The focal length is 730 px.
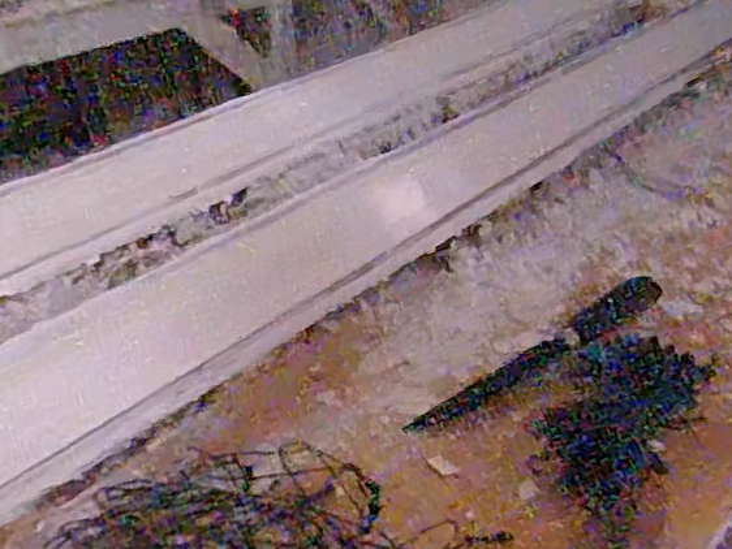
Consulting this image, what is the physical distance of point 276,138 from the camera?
0.784m

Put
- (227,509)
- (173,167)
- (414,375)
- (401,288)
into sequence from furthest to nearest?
(173,167), (401,288), (414,375), (227,509)

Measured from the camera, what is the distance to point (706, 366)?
1.661 ft

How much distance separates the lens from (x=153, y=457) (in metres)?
0.476

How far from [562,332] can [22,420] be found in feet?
1.288

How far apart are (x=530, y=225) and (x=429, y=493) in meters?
0.330

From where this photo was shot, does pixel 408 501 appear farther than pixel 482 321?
No

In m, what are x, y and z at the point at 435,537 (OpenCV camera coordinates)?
(0.041, 0.156, 0.430)

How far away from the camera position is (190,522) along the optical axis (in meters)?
0.432

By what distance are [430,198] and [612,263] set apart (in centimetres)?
17.7

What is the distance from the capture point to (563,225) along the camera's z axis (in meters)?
0.707

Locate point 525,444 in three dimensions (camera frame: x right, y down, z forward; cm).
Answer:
(10.6, 11.3, 48.5)

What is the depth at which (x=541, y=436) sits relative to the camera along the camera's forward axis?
48.9cm

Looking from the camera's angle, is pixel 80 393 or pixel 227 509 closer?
pixel 227 509

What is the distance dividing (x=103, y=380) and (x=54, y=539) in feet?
0.362

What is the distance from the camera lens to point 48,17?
4.448 feet

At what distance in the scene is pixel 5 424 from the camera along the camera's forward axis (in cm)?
46.4

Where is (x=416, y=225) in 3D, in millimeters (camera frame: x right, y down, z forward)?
(46, -45, 673)

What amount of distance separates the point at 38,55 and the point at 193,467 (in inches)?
44.25

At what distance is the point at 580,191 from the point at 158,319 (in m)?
0.452

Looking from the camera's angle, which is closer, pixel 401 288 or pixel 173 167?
pixel 401 288

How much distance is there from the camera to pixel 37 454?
1.516 ft

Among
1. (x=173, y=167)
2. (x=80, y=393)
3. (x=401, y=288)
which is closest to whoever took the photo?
(x=80, y=393)
